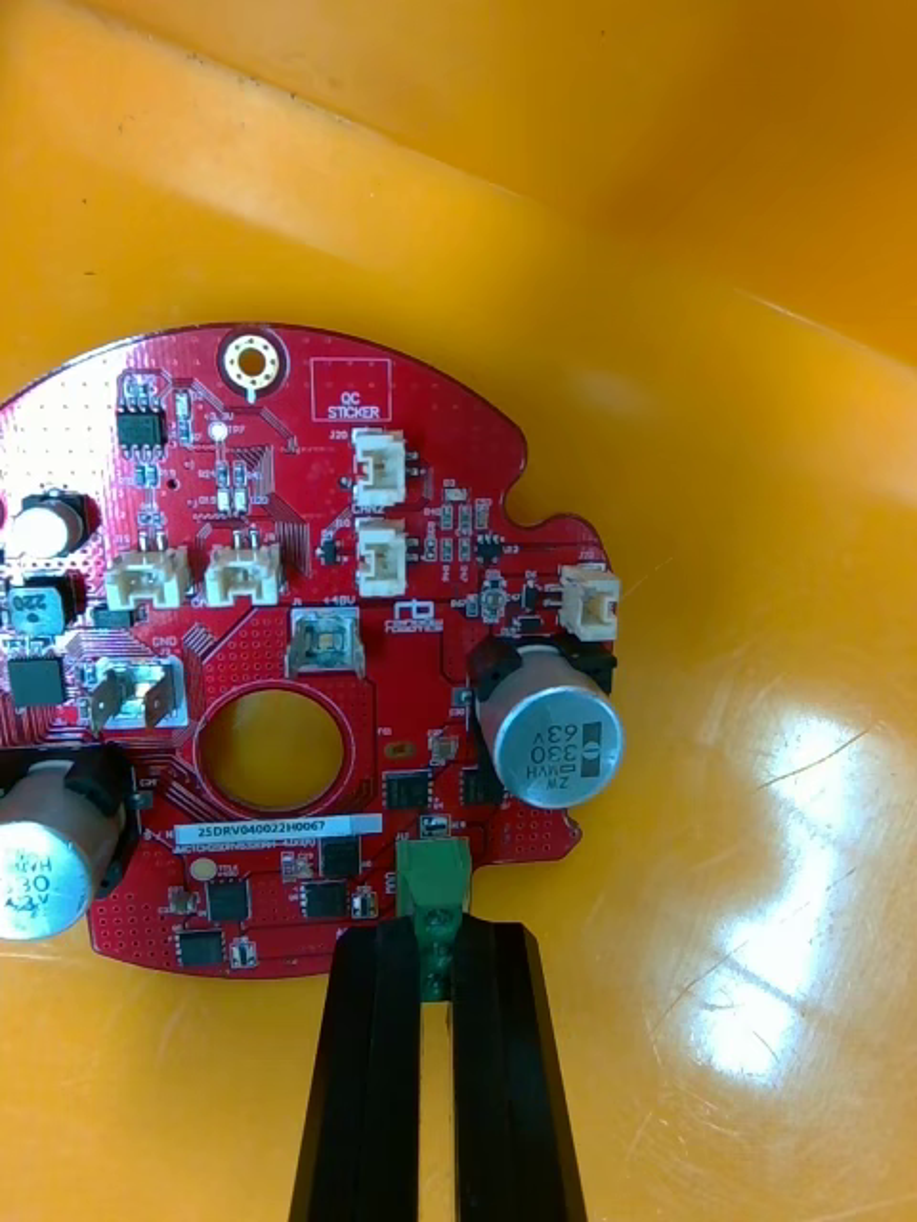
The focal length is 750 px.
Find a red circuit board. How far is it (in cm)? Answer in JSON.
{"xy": [295, 455], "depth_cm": 9.2}
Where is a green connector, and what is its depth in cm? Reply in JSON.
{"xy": [434, 884], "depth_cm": 10.1}
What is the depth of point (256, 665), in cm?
9.8
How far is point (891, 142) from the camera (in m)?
0.072
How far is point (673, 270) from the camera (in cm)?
10.5
